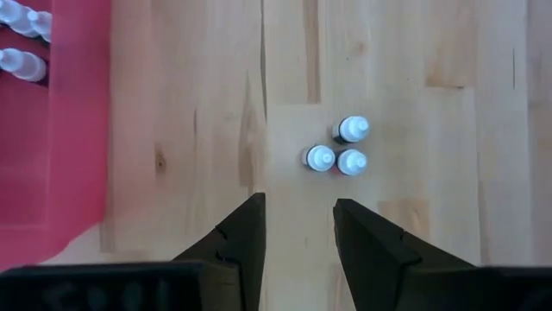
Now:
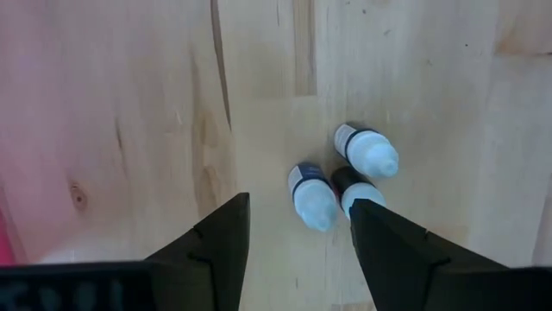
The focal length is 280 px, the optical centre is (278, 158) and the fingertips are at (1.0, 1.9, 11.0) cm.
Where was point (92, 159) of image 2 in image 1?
[175, 137]
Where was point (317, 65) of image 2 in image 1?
[321, 86]
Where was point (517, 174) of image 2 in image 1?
[454, 162]
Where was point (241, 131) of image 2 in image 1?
[273, 123]
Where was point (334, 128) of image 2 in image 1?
[331, 124]
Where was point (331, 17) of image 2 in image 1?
[329, 61]
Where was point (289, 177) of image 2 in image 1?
[302, 155]
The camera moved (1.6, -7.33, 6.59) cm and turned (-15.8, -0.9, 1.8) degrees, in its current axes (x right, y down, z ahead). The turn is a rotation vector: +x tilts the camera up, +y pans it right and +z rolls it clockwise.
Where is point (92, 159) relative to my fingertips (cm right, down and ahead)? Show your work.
Same point in image 1: (175, 137)
Lens distortion: small
Without the rotation = (175, 137) rotated by (15.8, 0.9, -1.8) degrees = (172, 59)
Shift in y = 59 − 159 = -100 px
Pixels from centre = 59 − 158 = -99 px
Depth = (focal length × move down − pixels from centre × move ahead) / shift = (280 × (-7.33) − (-99) × 6.59) / (-100) = (-2052.4 − (-652.41)) / (-100) = -1399.99 / (-100) = 14.0 cm
Right of the camera = (x − centre x) × depth / focal length = (92 − 278) × 14.0 / 280 = -9.3 cm
Down from the camera = (y − centre y) × depth / focal length = (159 − 158) × 14.0 / 280 = 0.1 cm
From the fingertips = (right, down, depth) − fingertips = (-9.3, 0.1, 14.0) − (1.0, 1.9, 11.0) = (-10.3, -1.8, 3.0) cm
Between the fingers? no
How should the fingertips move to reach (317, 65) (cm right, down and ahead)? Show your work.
Same point in image 1: (321, 86)
Lens distortion: small
Without the rotation = (321, 86) rotated by (15.8, 0.9, -1.8) degrees = (327, -7)
Shift in y = -7 − 65 = -72 px
Pixels from centre = -7 − 158 = -165 px
Depth = (focal length × move down − pixels from centre × move ahead) / shift = (280 × (-7.33) − (-165) × 6.59) / (-72) = (-2052.4 − (-1087.35)) / (-72) = -965.05 / (-72) = 13.4 cm
Right of the camera = (x − centre x) × depth / focal length = (317 − 278) × 13.4 / 280 = 1.9 cm
Down from the camera = (y − centre y) × depth / focal length = (65 − 158) × 13.4 / 280 = -4.5 cm
From the fingertips = (right, down, depth) − fingertips = (1.9, -4.5, 13.4) − (1.0, 1.9, 11.0) = (0.9, -6.4, 2.4) cm
Between the fingers? no
